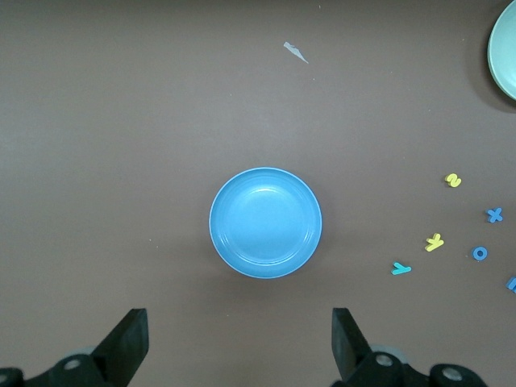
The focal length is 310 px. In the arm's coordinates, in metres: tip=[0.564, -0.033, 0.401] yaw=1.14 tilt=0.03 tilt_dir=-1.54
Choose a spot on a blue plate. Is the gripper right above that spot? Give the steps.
Blue plate: pixel (264, 222)
Spot straight below the gripper: (261, 208)
Error right in the picture ~ 0.005 m
Error up in the picture ~ -0.025 m
Picture right, in the arm's axes = (cos(yaw), sin(yaw)) = (cos(1.14), sin(1.14)) = (0.418, 0.909)
Picture up, in the arm's axes = (-sin(yaw), cos(yaw)) = (-0.909, 0.418)
Move = error right * picture right + error up * picture up = 0.005 * (0.418, 0.909) + (-0.025) * (-0.909, 0.418) = (0.025, -0.006) m
Target = tip + move = (0.564, -0.033) + (0.025, -0.006) = (0.589, -0.039) m
Distance to move = sqrt(0.025**2 + (-0.006)**2) = 0.026 m
Lined up (within 0.02 m)? 0.026 >= 0.02, so no
